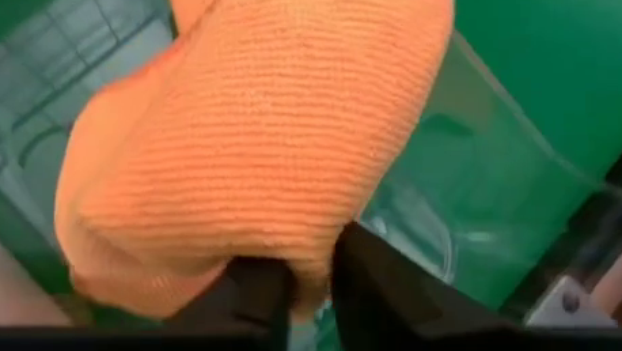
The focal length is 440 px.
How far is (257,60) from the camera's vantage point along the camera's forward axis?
92 millimetres

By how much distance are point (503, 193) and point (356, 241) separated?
18.4 cm

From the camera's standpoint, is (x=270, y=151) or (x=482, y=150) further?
(x=482, y=150)

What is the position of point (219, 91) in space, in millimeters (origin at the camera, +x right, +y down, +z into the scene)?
(-20, -18, 91)

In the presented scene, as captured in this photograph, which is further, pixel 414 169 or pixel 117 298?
pixel 414 169

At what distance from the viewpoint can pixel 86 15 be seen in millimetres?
194

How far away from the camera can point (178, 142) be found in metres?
0.09

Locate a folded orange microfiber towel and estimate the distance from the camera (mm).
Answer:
[258, 121], 90 mm

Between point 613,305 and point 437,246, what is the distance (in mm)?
98

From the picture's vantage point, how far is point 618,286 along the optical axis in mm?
248

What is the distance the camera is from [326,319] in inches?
8.37

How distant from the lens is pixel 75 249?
0.10 meters

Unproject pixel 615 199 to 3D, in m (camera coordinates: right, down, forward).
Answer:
(0.168, 0.013, 0.260)

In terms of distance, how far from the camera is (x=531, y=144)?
259mm

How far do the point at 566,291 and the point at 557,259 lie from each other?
0.02m

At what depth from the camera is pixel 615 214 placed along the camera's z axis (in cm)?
25.7

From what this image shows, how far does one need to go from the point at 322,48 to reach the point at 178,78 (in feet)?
0.11

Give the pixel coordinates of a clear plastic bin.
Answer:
[488,189]

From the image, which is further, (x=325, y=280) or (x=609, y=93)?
(x=609, y=93)
